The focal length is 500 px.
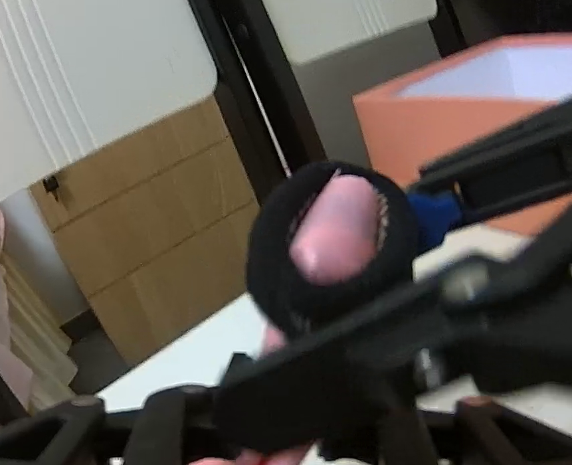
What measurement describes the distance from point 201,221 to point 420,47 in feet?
1.539

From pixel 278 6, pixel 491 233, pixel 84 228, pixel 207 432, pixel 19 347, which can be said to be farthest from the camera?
pixel 84 228

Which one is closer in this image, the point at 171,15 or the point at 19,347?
the point at 171,15

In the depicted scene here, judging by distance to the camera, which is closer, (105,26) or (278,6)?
(105,26)

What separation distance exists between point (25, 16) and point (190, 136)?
1.842 ft

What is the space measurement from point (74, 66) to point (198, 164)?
21.94 inches

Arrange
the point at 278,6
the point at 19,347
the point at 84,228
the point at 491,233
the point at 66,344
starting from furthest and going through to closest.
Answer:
the point at 66,344, the point at 84,228, the point at 19,347, the point at 491,233, the point at 278,6

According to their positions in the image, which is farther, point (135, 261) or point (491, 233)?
point (135, 261)

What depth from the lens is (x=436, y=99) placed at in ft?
1.324

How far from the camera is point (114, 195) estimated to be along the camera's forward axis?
754mm

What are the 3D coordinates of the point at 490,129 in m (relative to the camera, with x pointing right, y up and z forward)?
(0.165, 0.085, 0.369)

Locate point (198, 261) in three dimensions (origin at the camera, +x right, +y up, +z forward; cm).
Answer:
(-15.6, -5.1, 86.8)

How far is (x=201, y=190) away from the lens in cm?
84.8

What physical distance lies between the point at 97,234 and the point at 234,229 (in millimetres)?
256

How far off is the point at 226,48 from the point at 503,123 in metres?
0.219

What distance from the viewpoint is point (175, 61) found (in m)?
0.314

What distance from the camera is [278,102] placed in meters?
0.362

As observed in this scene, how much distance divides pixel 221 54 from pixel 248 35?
2.5 cm

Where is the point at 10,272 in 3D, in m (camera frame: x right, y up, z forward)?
(-0.515, -0.070, 0.820)

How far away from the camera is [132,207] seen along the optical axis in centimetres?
77.7

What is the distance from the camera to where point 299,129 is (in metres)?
0.367

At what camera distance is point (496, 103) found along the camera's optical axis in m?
0.353

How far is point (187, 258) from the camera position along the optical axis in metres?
0.853
